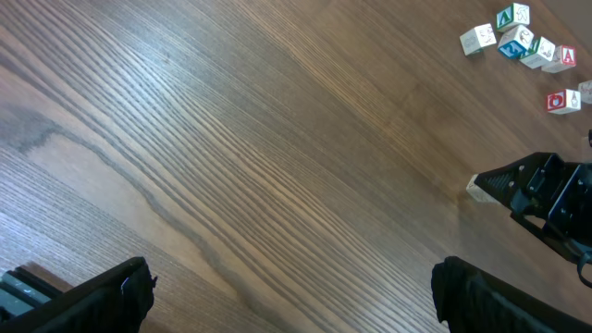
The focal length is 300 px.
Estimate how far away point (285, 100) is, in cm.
36.9
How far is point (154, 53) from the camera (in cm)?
33.3
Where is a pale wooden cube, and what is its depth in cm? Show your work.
Location: (516, 38)
Endpoints: (505, 33), (526, 50)
Size in the image = sqrt((526 - 505)^2 + (50 - 33)^2) = 27 px
Real size: about 4.0 cm
Distance = focal length * real size / size in the image = 300 * 4.0 / 27 = 44.4 cm
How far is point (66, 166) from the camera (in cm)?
30.2
